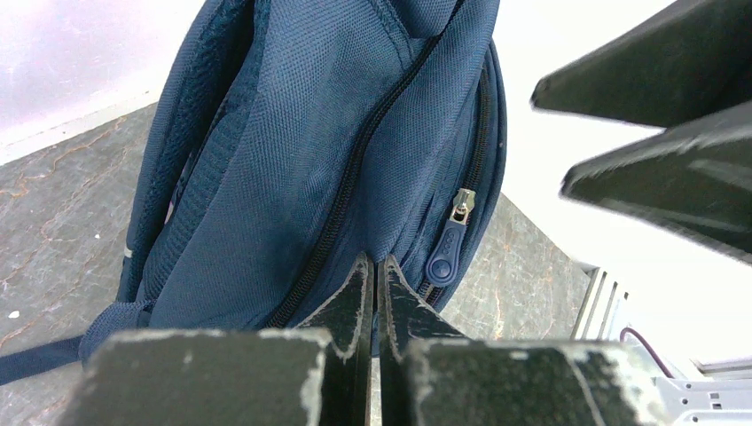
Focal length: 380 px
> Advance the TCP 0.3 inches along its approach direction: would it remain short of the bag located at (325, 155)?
yep
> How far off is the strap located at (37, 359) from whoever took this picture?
~13.9 inches
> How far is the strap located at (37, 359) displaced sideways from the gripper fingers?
left by 12.5 inches
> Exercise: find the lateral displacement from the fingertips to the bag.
left by 0.7 inches
